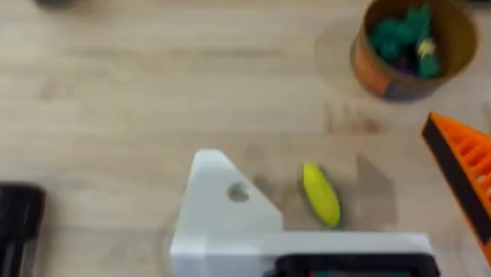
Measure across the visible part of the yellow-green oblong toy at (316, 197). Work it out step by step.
True span ~ 3.6 cm
Opposite edges: (308, 201), (333, 190)
Apparent span = sqrt((333 - 308)**2 + (201 - 190)**2) = 27 px
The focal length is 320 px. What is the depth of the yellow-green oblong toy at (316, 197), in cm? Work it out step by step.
Depth = focal length * true span / apparent span = 320 * 3.6 / 27 = 42.7 cm
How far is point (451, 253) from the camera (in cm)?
40.2
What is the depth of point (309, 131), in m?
0.461
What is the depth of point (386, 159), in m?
0.443
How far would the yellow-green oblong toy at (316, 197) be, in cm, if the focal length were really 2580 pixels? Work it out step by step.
Depth = focal length * true span / apparent span = 2580 * 3.6 / 27 = 344.0 cm
